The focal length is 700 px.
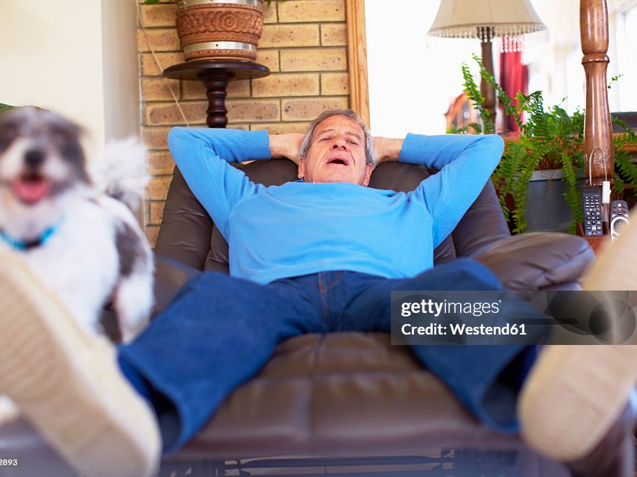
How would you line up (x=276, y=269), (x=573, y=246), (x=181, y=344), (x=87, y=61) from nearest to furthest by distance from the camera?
(x=181, y=344) < (x=573, y=246) < (x=276, y=269) < (x=87, y=61)

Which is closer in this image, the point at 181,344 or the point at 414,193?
the point at 181,344

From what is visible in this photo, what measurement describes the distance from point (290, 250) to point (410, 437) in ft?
2.58

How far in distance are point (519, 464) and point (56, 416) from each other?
72 centimetres

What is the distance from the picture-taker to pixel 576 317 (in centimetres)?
113

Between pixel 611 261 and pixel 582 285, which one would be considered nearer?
pixel 611 261

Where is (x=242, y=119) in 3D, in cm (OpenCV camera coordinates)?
(-35, -56, 329)

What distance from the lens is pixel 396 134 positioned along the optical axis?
6396 mm

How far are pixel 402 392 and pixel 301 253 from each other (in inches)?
27.8

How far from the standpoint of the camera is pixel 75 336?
0.85 meters

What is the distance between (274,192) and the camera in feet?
6.60

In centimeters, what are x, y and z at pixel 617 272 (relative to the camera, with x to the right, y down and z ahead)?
(41, 5, 95)

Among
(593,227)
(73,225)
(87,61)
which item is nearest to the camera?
(73,225)

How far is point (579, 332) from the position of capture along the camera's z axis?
1042 mm

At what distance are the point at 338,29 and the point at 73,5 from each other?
3.88 ft

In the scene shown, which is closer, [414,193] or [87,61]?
[414,193]

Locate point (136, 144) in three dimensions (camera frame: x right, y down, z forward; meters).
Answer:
(-0.29, -0.15, 1.12)

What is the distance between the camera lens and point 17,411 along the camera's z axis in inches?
39.3

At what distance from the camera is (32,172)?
2.59 feet

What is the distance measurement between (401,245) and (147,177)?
2.84ft

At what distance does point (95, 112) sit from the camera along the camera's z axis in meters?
2.76

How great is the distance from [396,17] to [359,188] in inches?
204

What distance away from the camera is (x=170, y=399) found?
3.30 feet
